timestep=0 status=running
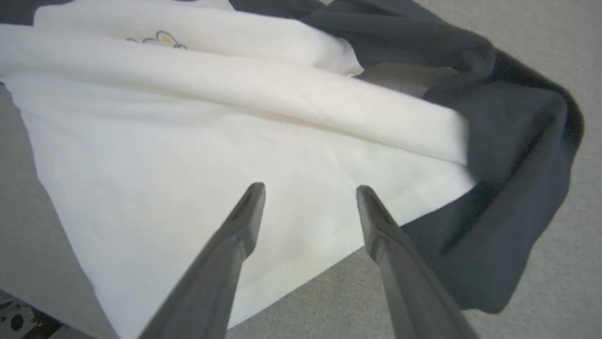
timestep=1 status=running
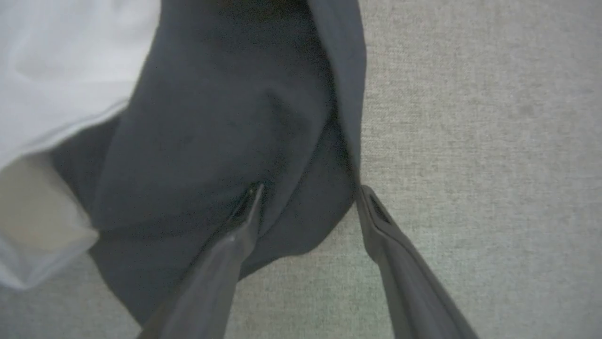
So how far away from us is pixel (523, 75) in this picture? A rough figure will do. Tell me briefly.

About 123 mm from the camera.

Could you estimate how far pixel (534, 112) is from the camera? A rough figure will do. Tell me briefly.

The depth is 122 mm.

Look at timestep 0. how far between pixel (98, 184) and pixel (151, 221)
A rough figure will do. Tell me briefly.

I'd say 49 mm.

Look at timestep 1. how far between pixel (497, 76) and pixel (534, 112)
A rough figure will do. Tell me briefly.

Estimated: 29 mm.

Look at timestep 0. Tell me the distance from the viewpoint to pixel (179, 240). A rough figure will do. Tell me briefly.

158 mm from the camera.

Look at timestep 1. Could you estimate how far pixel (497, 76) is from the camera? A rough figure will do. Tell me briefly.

123 mm.

